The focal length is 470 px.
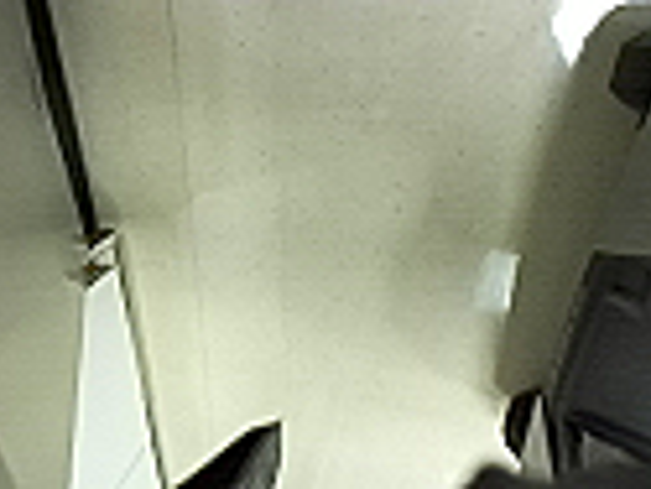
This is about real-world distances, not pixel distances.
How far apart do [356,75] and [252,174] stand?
234 millimetres

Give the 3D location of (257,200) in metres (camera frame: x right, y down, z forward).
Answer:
(-0.111, -0.074, 0.790)

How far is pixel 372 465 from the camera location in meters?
1.069

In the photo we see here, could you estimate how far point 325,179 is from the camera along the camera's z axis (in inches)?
29.00

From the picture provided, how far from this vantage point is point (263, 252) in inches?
33.10

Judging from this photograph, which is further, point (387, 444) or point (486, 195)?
point (387, 444)

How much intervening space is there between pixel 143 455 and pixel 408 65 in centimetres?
100.5

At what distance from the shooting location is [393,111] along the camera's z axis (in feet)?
2.160

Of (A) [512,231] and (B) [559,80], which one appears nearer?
(B) [559,80]

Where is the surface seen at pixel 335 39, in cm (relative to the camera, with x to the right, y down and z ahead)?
(1.5, -28.0, 63.9)

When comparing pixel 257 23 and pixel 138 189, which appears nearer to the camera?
pixel 257 23

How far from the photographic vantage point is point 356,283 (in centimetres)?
81.7

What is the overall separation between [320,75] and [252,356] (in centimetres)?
57.3

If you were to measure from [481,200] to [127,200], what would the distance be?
0.593 metres

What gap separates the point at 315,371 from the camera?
94.8 cm

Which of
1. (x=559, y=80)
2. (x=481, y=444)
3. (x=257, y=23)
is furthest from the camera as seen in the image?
(x=481, y=444)

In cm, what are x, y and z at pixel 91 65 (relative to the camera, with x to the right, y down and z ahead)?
(-35.6, -27.5, 74.5)

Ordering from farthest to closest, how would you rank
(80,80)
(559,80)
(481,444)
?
1. (481,444)
2. (80,80)
3. (559,80)

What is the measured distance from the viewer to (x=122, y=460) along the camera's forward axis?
1.009 meters

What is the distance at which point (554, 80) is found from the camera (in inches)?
22.80

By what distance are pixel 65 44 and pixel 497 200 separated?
2.252 feet

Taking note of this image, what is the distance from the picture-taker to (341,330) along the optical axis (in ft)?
2.888

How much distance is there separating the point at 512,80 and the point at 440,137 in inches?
4.68
